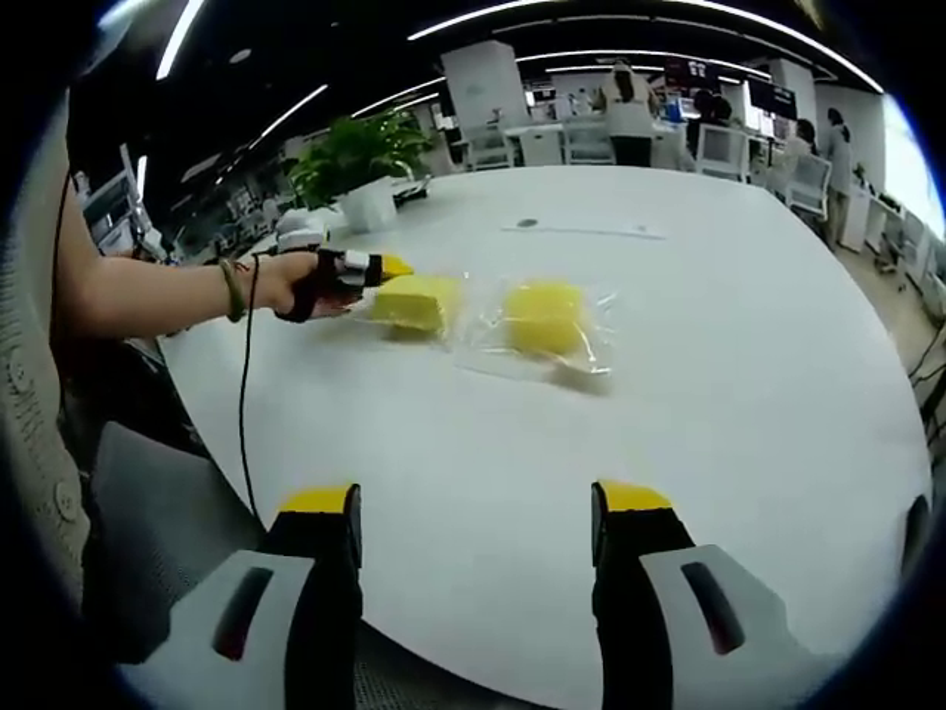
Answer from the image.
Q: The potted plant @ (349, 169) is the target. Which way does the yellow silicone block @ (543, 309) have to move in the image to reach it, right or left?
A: left
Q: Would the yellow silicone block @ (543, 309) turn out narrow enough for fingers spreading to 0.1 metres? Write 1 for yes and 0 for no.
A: 1
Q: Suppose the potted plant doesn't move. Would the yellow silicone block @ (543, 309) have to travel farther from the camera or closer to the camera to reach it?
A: farther
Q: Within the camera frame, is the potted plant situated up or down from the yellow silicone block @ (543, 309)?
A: up
